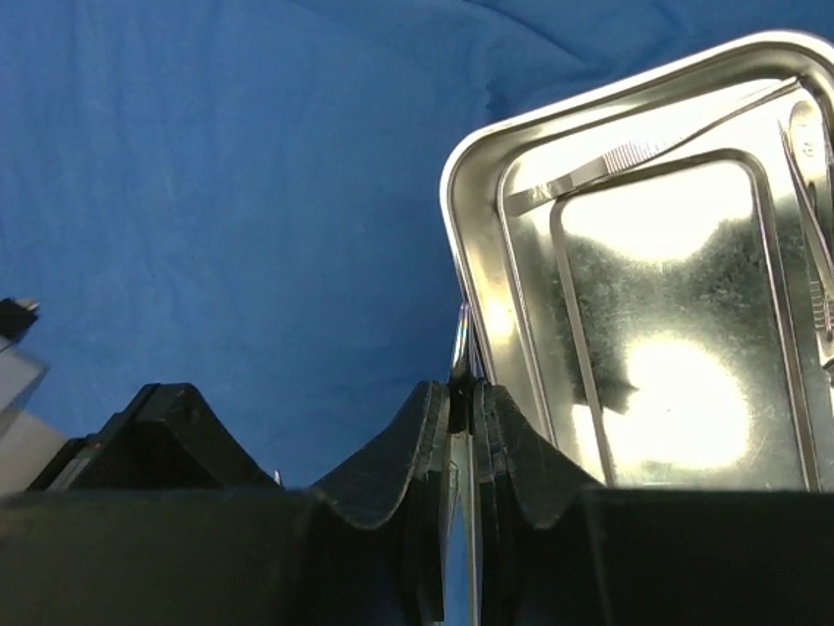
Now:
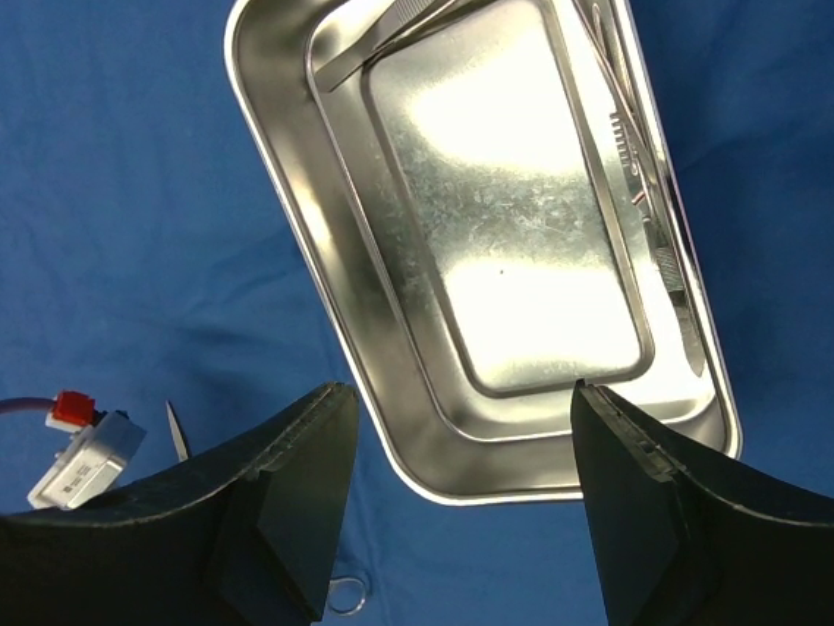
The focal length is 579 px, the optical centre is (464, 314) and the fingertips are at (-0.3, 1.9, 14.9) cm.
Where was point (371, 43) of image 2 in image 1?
[570, 183]
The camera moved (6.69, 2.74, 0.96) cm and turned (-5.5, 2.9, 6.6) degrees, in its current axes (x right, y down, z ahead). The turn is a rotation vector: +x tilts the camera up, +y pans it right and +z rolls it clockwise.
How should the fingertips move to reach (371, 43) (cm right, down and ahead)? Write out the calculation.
Same point in image 1: (570, 183)
Lens distortion: small
Corrected for the turn = (570, 183) rotated by (5.5, -2.9, -6.6) degrees = (523, 114)
Parallax in x = 523 - 371 = 152 px
Pixels from centre = 523 - 464 = 59 px
Depth = (focal length * move right - pixels from centre * move ahead) / parallax = (579 * 6.69 - 59 * 0.96) / 152 = (3873.51 - 56.64) / 152 = 3816.87 / 152 = 25.1 cm
Right of the camera ≈ -4.1 cm
Down from the camera ≈ -11.9 cm
From the fingertips = (right, down, depth) - fingertips = (-4.1, -11.9, 25.1) - (-0.3, 1.9, 14.9) = (-3.8, -13.8, 10.2) cm
Between the fingers? no
